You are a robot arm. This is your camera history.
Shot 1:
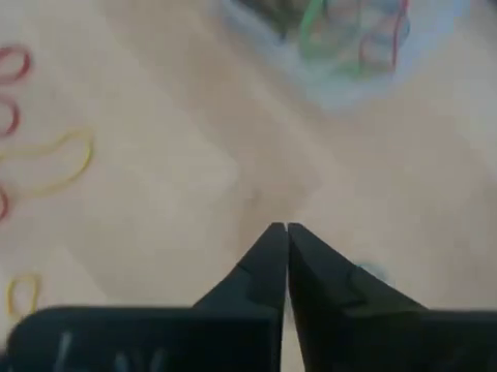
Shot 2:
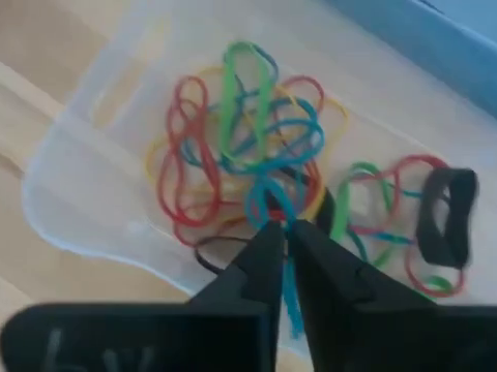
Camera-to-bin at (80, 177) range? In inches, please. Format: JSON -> {"value_in": 7}
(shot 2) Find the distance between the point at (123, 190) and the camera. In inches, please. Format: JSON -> {"value_in": 7}
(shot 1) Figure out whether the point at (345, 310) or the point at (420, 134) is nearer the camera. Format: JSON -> {"value": "point at (345, 310)"}
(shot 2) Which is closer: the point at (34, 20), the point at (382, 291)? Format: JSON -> {"value": "point at (382, 291)"}
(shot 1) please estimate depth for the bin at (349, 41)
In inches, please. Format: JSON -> {"value_in": 10}
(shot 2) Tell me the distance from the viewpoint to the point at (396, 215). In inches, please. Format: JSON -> {"value_in": 7}
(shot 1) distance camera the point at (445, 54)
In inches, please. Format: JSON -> {"value_in": 10}
